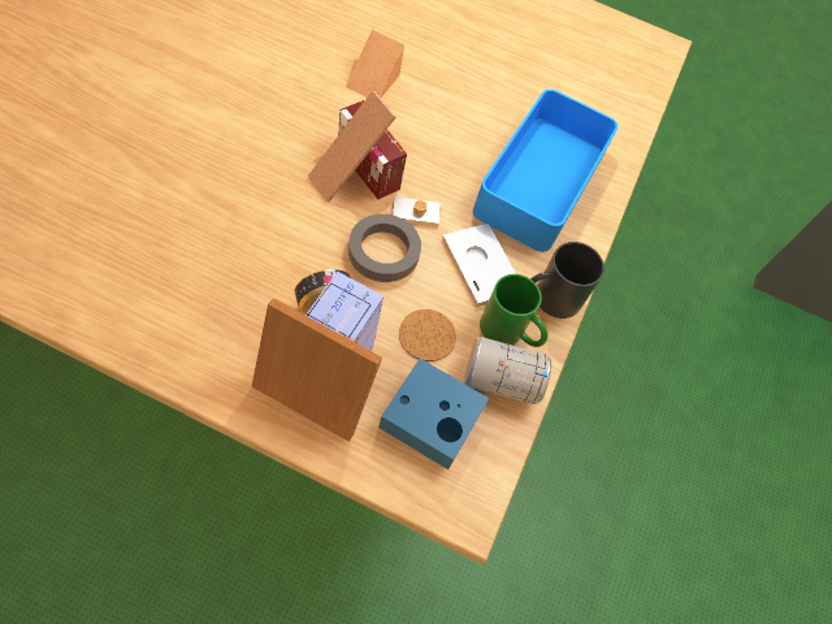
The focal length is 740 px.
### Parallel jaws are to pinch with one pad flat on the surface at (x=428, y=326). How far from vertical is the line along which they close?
0 deg

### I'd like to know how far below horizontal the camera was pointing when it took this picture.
59 deg

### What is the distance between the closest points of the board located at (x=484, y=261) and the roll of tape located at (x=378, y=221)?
43 millimeters

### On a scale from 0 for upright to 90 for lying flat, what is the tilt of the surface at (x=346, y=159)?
39 deg

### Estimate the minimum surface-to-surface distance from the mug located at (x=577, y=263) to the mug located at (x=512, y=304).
9 millimeters

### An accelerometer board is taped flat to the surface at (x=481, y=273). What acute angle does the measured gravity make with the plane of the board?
90 deg

